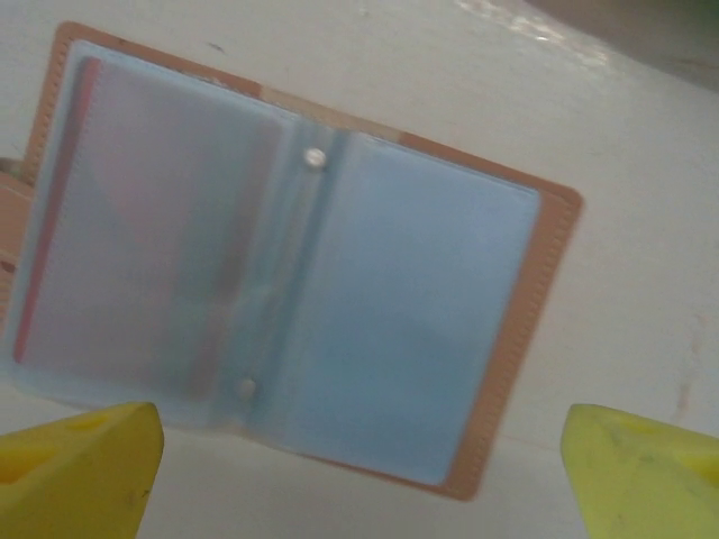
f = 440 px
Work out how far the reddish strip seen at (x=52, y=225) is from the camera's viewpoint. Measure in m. Its depth is about 0.119 meters.
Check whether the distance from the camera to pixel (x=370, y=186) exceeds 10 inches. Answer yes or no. No.
